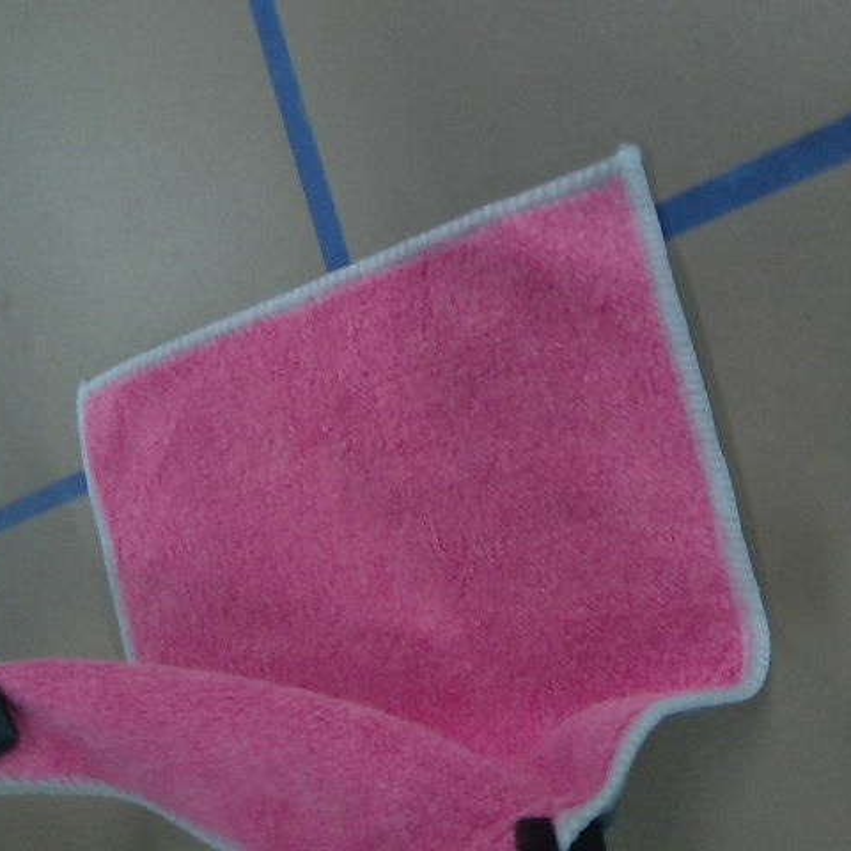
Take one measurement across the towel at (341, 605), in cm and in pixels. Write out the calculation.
Physical size ~ 21.7 cm
Edges: (21, 743), (717, 445)
Apparent size = sqrt((717 - 21)**2 + (743 - 445)**2) = 757 px
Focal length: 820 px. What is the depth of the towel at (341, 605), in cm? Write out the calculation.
Distance = focal length * physical size / apparent size = 820 * 21.7 / 757 = 23.5 cm
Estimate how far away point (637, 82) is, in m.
0.225
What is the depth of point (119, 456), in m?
0.328
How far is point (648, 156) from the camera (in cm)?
22.5
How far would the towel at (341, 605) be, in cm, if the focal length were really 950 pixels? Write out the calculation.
Distance = focal length * physical size / apparent size = 950 * 21.7 / 757 = 27.2 cm
